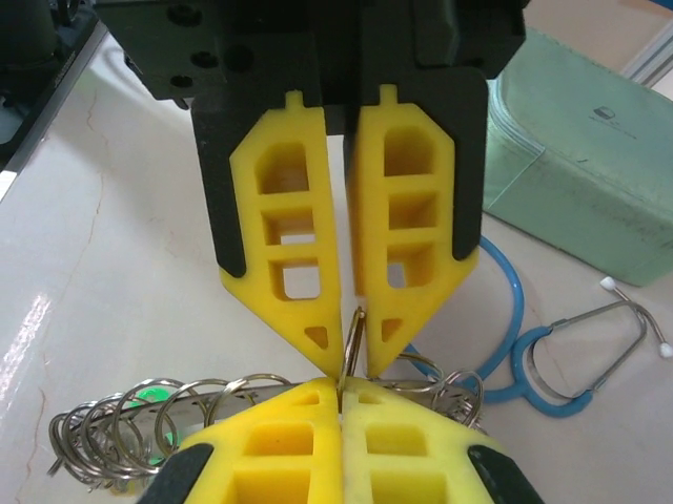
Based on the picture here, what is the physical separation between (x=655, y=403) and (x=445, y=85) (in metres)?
0.393

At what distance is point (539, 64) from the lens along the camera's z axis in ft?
1.396

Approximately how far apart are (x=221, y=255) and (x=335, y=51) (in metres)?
0.051

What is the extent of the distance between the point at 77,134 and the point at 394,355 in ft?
1.036

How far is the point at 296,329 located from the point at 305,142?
4.0 centimetres

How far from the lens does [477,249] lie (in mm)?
91

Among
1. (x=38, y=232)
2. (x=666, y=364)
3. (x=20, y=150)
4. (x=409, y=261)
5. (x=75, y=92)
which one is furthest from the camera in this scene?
(x=666, y=364)

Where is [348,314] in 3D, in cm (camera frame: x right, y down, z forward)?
(1.0, 4.5, 29.6)

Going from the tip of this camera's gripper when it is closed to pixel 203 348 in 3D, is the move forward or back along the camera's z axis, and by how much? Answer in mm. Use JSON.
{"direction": "forward", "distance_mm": 158}

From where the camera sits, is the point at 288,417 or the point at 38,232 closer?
the point at 288,417

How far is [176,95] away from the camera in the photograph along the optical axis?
10.7 centimetres

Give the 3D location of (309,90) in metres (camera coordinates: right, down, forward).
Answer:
(-0.005, -0.033, 0.084)

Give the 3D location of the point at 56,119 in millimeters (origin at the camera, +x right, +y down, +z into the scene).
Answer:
(-209, -100, 308)

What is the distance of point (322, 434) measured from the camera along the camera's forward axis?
6.7 cm

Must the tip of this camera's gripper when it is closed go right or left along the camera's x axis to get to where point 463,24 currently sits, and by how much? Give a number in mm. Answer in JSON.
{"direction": "right", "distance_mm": 32}

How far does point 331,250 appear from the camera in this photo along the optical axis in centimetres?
8.9

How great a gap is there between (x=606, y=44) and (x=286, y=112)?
2.471 feet

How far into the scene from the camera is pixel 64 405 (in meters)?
0.213

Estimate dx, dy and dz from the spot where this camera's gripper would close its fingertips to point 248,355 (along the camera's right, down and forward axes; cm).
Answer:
(-5.5, 3.1, 16.4)

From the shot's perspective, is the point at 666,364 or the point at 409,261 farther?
the point at 666,364

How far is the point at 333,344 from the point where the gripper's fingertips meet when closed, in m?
0.013

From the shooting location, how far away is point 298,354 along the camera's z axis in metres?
0.268

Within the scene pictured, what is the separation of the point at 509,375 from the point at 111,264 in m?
0.292

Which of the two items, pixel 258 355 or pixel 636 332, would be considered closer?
pixel 258 355

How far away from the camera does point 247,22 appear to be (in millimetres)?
83

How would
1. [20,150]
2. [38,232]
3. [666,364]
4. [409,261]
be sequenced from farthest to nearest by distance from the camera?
[666,364] > [20,150] > [38,232] > [409,261]

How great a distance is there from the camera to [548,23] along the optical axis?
0.602m
